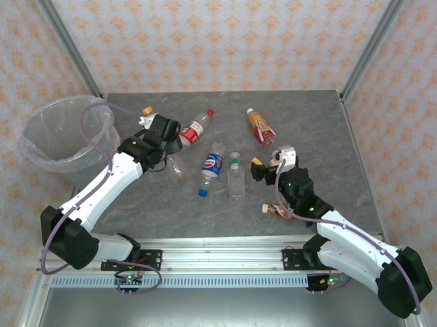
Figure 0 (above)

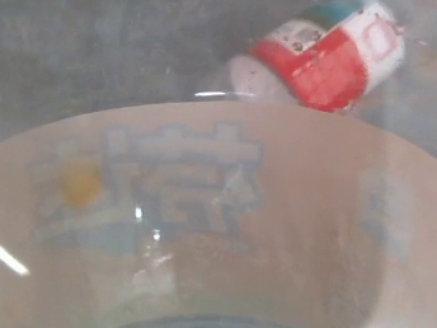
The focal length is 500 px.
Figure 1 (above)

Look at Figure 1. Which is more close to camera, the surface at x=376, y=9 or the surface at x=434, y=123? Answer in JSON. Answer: {"value": "surface at x=376, y=9"}
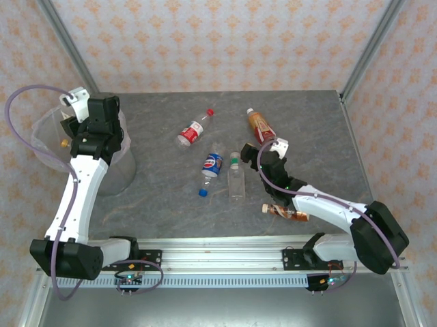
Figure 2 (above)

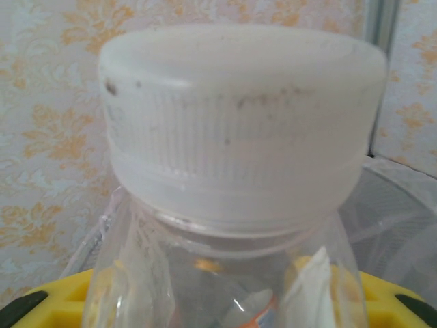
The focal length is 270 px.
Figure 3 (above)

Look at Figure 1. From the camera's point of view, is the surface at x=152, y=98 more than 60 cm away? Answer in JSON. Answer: {"value": false}
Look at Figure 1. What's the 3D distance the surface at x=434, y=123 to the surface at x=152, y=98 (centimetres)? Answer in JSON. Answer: {"value_cm": 20.0}
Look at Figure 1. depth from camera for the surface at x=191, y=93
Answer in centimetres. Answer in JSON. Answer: {"value_cm": 32.6}
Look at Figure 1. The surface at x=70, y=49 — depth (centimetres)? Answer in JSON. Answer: {"value_cm": 31.6}
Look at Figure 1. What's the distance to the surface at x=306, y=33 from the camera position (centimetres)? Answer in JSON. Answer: {"value_cm": 28.9}
